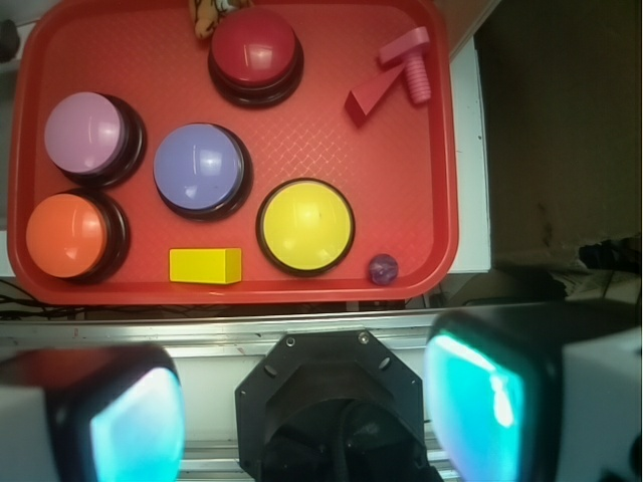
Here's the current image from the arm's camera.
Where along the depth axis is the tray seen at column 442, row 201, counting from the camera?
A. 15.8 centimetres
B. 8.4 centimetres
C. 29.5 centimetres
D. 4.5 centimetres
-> C
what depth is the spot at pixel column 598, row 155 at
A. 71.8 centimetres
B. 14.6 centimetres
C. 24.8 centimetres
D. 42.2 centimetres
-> C
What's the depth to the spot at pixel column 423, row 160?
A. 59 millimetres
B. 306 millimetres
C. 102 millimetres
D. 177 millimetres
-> B
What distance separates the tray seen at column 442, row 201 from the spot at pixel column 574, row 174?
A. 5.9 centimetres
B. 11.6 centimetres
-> B
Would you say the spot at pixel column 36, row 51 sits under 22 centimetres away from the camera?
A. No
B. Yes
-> A
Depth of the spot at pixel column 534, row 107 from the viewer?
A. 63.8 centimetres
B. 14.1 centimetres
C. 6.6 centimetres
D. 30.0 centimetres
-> D
